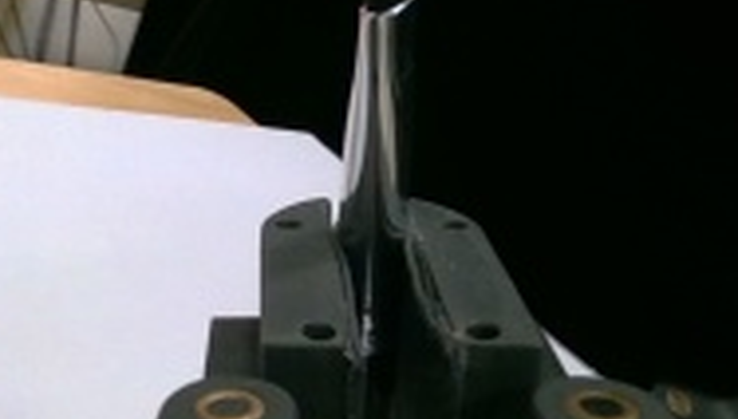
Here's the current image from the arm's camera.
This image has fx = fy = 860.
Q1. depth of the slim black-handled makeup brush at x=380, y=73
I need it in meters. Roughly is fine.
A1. 0.10 m

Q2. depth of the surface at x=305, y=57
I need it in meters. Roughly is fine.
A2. 1.65 m

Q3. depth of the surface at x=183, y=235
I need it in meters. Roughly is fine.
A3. 0.42 m

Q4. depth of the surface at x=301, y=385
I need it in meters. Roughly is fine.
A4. 0.08 m

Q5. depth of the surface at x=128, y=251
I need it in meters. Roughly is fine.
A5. 0.38 m

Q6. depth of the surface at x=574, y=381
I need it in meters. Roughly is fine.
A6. 0.08 m

